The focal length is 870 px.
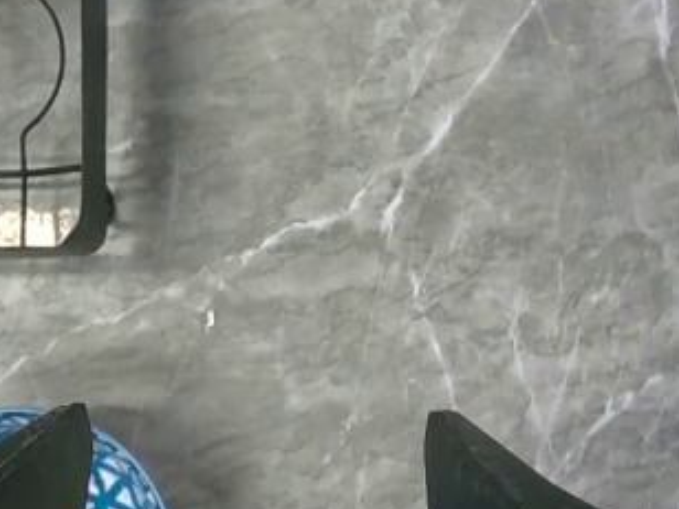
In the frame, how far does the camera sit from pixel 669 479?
38.5 cm

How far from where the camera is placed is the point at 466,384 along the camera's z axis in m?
0.382

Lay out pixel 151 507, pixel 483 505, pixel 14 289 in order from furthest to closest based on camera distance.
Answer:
1. pixel 14 289
2. pixel 151 507
3. pixel 483 505

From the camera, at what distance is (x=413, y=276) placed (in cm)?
38.3

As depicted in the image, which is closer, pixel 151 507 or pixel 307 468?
pixel 151 507

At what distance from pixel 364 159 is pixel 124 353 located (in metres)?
0.135

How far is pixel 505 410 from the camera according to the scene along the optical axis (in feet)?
1.255

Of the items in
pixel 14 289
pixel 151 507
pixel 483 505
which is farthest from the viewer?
pixel 14 289

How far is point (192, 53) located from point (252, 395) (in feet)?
0.498

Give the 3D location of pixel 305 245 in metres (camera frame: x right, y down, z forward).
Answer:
(-0.015, -0.003, 0.382)

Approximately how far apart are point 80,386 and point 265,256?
0.100 meters

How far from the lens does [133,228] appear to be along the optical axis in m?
0.378

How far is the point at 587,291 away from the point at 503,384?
0.179ft

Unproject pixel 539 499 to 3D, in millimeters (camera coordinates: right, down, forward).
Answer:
(23, 28, 100)

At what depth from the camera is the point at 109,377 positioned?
37.4 cm

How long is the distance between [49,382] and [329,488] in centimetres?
13.2

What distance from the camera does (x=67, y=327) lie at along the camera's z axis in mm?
374

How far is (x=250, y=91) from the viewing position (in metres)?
0.384

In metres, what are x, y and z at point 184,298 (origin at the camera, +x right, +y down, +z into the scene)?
(-0.068, 0.020, 0.378)

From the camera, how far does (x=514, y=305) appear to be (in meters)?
0.385

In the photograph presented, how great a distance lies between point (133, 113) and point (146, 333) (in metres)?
0.097

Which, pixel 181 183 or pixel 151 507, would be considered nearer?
pixel 151 507

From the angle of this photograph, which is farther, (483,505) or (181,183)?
(181,183)
